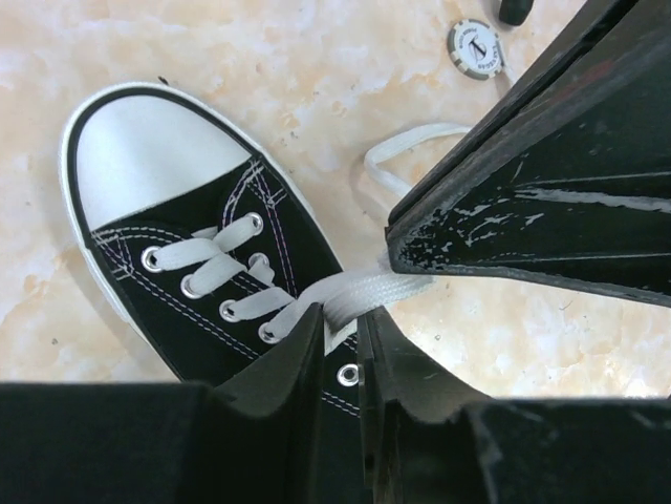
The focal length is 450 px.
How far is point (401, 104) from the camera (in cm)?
25.9
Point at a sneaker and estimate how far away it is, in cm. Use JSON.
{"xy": [210, 257], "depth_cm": 16.6}
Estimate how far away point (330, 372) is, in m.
0.175
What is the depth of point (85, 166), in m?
0.167
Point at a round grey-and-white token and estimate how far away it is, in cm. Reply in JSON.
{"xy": [473, 39], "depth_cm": 28.1}
